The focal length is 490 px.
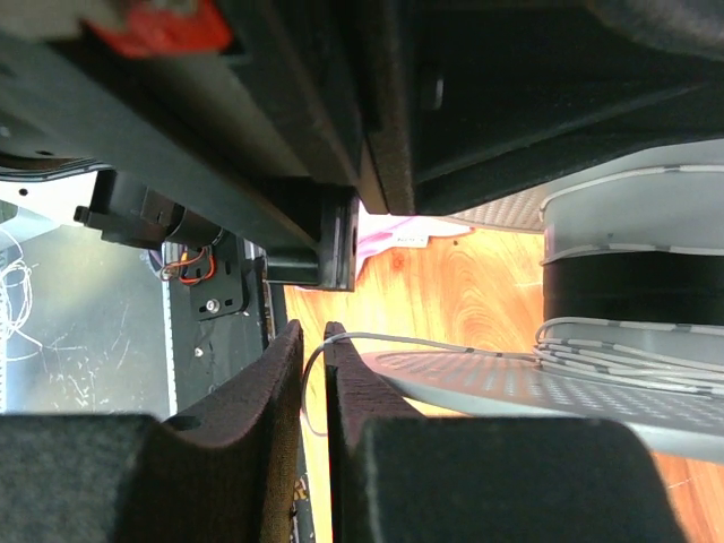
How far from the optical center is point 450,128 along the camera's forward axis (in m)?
0.08

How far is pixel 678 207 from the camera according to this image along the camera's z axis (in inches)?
4.53

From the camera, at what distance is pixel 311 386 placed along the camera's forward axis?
42.3 cm

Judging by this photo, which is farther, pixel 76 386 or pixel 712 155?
pixel 76 386

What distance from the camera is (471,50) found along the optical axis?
0.218 ft

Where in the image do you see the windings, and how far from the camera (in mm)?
[653,356], 115 mm

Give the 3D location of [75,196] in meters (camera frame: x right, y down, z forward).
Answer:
(-0.210, -0.055, 0.343)

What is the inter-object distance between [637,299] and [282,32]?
0.12 meters

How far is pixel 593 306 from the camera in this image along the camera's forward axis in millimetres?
128

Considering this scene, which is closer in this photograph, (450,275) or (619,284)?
(619,284)

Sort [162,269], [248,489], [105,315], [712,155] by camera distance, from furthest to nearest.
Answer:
[105,315] > [162,269] > [712,155] > [248,489]

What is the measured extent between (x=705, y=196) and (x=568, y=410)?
65mm

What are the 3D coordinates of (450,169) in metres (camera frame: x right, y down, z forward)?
(0.015, -0.017, 0.083)

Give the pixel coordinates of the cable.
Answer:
(427, 343)

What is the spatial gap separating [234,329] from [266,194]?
431mm

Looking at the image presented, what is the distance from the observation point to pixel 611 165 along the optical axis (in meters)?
0.12

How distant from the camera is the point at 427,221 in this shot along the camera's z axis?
0.38 meters

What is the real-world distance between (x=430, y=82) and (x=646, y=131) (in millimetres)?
54

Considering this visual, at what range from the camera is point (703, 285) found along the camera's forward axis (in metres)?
0.11
